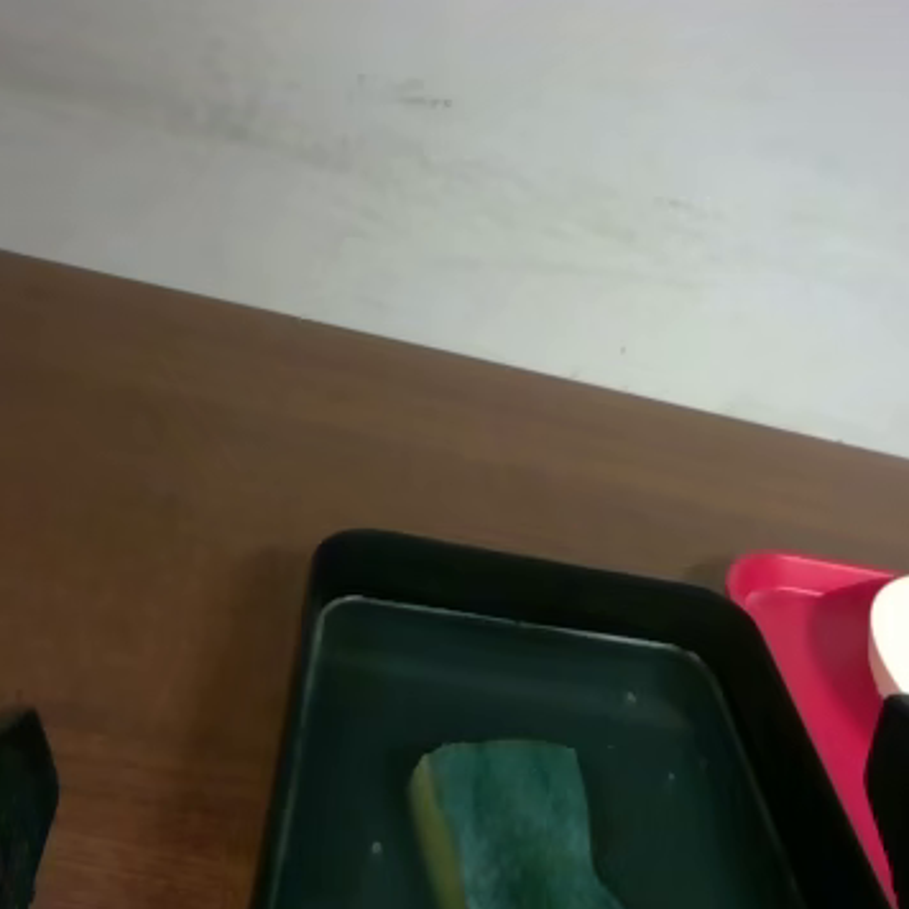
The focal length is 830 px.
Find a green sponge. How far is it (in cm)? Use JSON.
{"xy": [496, 792], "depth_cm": 26.6}
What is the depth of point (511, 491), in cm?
47.9
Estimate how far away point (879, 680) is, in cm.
38.3
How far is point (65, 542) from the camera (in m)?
0.36
